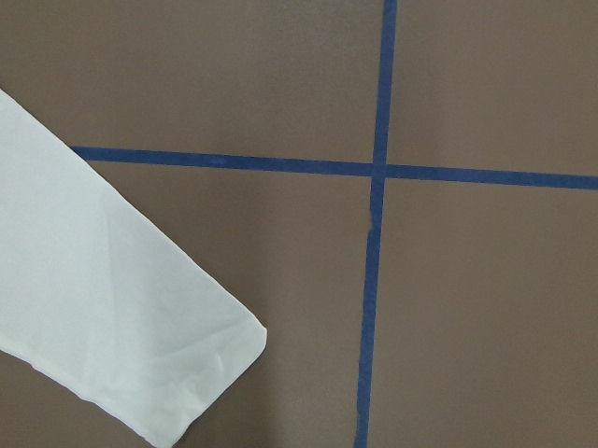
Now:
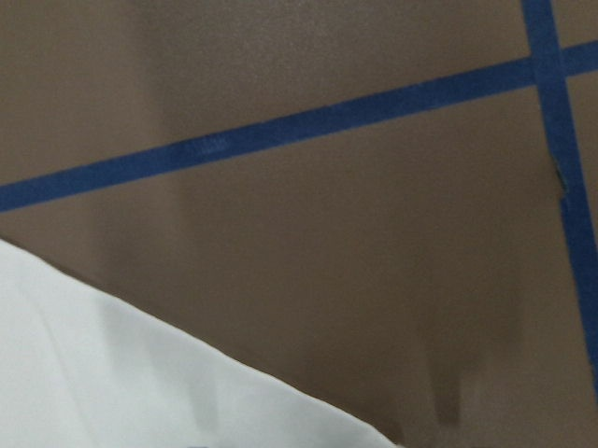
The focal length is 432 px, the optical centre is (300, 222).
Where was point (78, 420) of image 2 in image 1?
[108, 274]
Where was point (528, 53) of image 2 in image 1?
[371, 162]
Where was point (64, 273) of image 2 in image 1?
[124, 199]
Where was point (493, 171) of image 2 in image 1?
[342, 210]
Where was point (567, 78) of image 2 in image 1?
[386, 178]
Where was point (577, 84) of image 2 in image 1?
[389, 182]
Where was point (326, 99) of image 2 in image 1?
[276, 154]
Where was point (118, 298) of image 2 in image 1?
[147, 219]
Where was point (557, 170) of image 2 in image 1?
[370, 218]
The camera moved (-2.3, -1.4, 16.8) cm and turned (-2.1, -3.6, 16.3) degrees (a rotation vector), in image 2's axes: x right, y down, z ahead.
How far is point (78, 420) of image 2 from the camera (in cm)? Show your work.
Match in image 1: (108, 274)
Lens distortion: small
With the camera's turn undone = (108, 274) rotated by (2.1, 3.6, -16.3) degrees = (160, 304)
Disparity in y = 304 - 420 = -116 px
Pixels from centre = 304 - 222 = 82 px
Depth = (focal length × move down - pixels from centre × move ahead) / disparity = (432 × (-1.4) - 82 × 16.8) / (-116) = (-604.8 - 1377.6) / (-116) = -1982.4 / (-116) = 17.1 cm
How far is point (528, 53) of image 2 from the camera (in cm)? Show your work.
Match in image 1: (371, 162)
Lens distortion: small
With the camera's turn undone = (371, 162) rotated by (2.1, 3.6, -16.3) degrees = (377, 123)
Disparity in x = 377 - 528 = -151 px
Pixels from centre = 377 - 300 = 77 px
Depth = (focal length × move right - pixels from centre × move ahead) / disparity = (432 × (-2.3) - 77 × 16.8) / (-151) = (-993.6 - 1293.6) / (-151) = -2287.2 / (-151) = 15.1 cm
